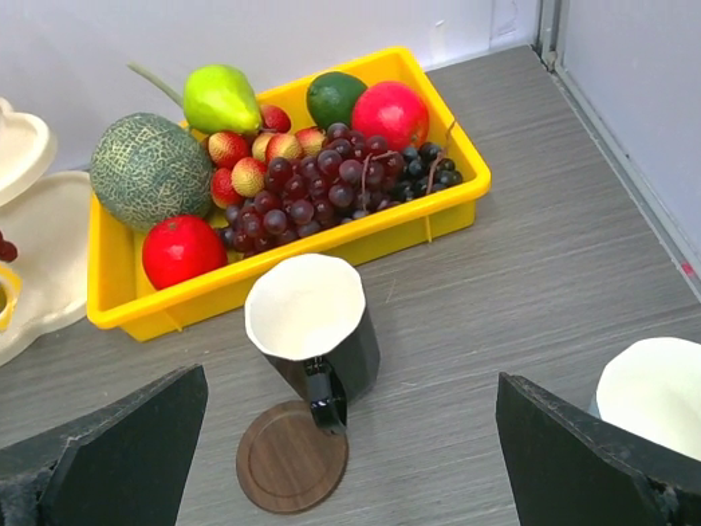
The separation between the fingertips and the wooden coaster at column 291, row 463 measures 27 cm.
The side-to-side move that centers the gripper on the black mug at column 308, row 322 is 3 cm left.
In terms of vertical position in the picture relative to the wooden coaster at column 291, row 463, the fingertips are further up.
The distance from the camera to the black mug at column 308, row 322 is 36 cm.
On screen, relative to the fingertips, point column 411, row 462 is lower.
